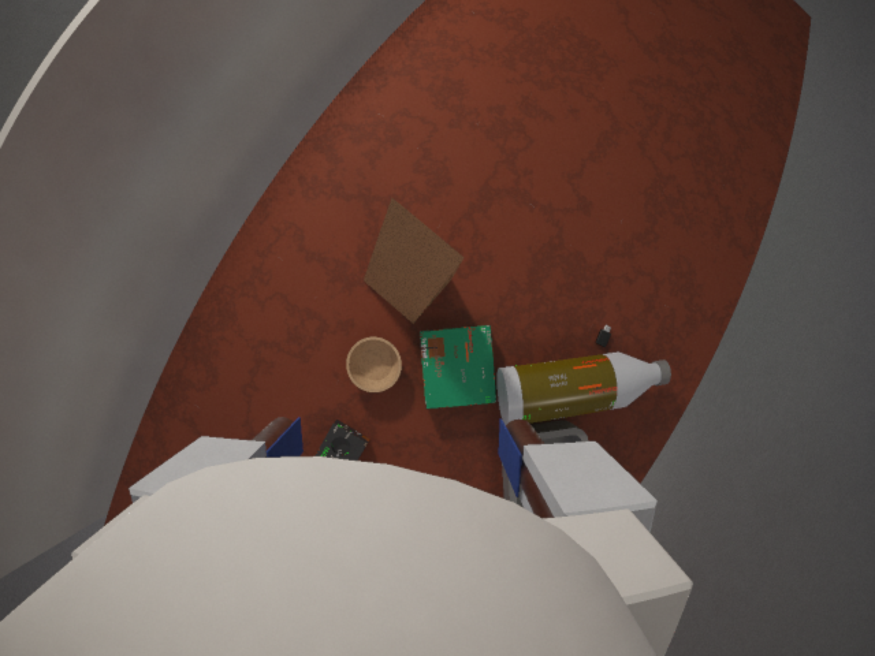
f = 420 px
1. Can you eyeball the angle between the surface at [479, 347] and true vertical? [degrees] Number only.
90
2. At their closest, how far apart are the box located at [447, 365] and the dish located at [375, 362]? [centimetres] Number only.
2.2
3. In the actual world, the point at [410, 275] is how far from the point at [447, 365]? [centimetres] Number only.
11.2
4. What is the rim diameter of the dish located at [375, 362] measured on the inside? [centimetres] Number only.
5.5
